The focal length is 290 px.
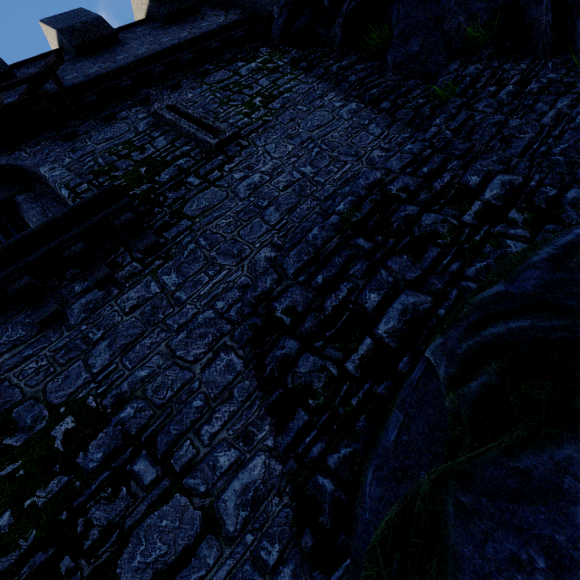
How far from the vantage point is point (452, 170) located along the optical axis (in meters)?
5.11

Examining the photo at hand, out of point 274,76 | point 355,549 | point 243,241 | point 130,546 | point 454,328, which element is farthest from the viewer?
point 274,76

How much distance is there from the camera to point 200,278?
4652 millimetres

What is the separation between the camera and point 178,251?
4957mm

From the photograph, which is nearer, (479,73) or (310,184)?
(310,184)

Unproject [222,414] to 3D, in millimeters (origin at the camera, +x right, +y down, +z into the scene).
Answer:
(-836, 1543, 3590)

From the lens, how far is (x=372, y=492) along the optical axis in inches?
105

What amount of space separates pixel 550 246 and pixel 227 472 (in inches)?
144

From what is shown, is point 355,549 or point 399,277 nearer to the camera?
point 355,549

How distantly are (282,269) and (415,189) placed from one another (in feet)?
8.77

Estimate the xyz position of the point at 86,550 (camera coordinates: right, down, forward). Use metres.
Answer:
(-2.07, 2.65, 2.95)

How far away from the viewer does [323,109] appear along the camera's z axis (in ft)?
23.6

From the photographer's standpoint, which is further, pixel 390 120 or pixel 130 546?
pixel 390 120

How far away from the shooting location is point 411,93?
7078 millimetres

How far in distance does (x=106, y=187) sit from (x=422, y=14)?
9.25m

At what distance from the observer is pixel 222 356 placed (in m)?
3.97

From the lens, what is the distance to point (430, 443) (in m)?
2.73

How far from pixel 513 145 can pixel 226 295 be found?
19.7 feet

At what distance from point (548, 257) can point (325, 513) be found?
3.02 meters

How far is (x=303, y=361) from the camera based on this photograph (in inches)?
146

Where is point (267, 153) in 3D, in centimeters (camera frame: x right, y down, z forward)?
(-48, -297, 632)

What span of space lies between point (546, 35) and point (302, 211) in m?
7.47

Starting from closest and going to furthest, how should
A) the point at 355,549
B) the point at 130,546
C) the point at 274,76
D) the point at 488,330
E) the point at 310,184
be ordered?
the point at 488,330 → the point at 355,549 → the point at 130,546 → the point at 310,184 → the point at 274,76
